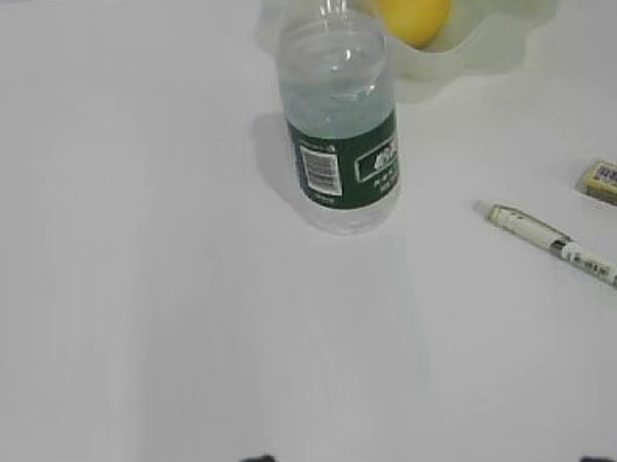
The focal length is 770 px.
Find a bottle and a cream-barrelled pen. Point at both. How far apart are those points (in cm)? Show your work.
Bottle: at (335, 74), depth: about 36.8 cm
Cream-barrelled pen: at (511, 219), depth: about 44.9 cm
Offset in the image plane: about 11.3 cm
Depth offset = 44.9 - 36.8 = 8.1 cm
Total distance = sqrt(offset in the image plane^2 + depth offset^2) = sqrt(11.3^2 + 8.1^2) = 13.9 cm
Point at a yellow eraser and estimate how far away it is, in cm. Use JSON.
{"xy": [609, 183], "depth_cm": 45.6}
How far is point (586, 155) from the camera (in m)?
0.485
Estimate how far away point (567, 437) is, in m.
0.373
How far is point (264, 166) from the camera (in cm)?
49.1
